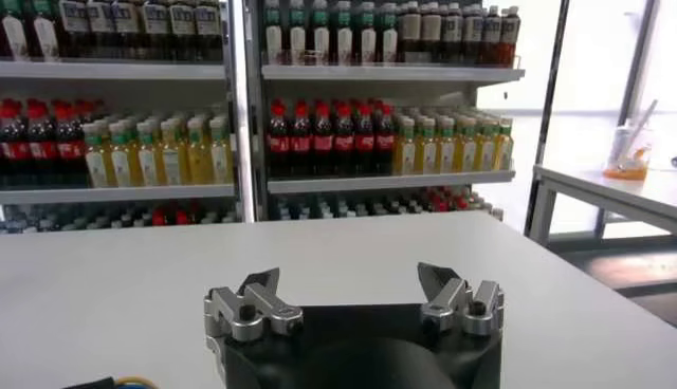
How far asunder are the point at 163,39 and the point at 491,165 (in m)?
1.146

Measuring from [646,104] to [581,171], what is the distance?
1495 millimetres

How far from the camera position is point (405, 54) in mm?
1150

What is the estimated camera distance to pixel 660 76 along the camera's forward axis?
1.982 m

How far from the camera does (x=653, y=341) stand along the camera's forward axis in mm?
341

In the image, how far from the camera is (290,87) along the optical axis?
4.529ft

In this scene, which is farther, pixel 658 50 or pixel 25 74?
pixel 658 50

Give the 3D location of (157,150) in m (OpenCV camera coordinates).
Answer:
(-0.571, -0.148, 1.073)

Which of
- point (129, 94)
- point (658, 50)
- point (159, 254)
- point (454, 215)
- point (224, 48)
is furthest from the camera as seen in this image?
point (658, 50)

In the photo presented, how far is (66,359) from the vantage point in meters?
0.314

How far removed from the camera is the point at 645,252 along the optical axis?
222.3cm

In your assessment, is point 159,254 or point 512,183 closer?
point 159,254

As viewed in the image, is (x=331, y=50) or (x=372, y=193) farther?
(x=372, y=193)

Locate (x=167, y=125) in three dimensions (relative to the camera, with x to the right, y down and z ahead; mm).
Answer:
(-536, -225, 1067)

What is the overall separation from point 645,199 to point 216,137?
113.6 centimetres

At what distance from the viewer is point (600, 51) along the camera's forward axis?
1875mm

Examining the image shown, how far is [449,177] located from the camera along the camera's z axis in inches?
47.83

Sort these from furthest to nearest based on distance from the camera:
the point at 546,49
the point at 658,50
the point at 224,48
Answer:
the point at 658,50 > the point at 546,49 > the point at 224,48

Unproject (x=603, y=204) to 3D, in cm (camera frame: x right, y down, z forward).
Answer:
(67.3, 1.5, 89.7)

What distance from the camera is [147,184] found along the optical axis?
1.089 metres

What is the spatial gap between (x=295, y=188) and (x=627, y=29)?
2022 mm

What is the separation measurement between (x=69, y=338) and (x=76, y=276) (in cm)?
13.6

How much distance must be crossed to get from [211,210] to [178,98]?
0.459 meters
